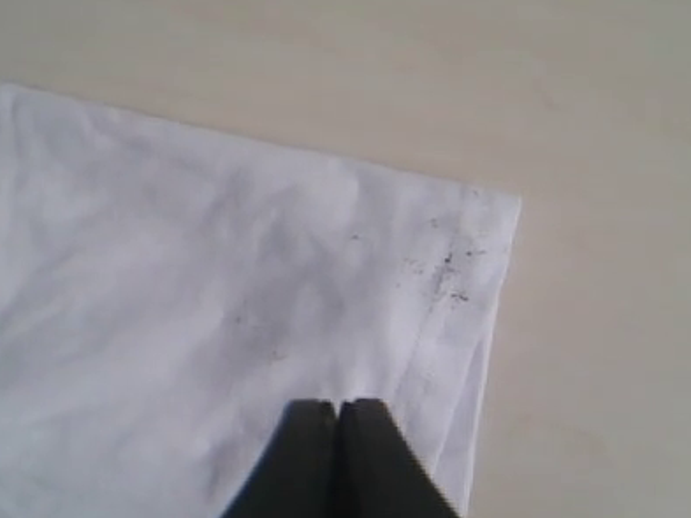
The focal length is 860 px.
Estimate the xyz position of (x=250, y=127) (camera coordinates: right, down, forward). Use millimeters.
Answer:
(-34, -47, 309)

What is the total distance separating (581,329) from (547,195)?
0.049 metres

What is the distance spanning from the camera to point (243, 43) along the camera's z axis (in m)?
0.316

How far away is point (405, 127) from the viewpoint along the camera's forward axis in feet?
1.030

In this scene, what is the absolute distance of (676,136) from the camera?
12.62 inches

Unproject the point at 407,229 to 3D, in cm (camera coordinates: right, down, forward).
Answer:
(2.2, -1.0, 30.3)

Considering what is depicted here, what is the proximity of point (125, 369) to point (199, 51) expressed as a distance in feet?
0.384

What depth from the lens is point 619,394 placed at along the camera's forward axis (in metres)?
0.300

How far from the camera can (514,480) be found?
0.291 meters

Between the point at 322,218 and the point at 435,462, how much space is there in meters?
0.090

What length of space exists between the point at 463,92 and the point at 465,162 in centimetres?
2.7

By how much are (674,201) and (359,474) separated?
253 mm

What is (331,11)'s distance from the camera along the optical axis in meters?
0.321

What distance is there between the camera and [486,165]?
313 mm

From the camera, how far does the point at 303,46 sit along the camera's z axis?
0.318 meters

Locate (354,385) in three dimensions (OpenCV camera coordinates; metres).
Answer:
(0.003, 0.042, 0.291)

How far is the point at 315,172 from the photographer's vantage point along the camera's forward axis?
307 millimetres

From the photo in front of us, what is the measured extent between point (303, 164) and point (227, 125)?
3.1 cm
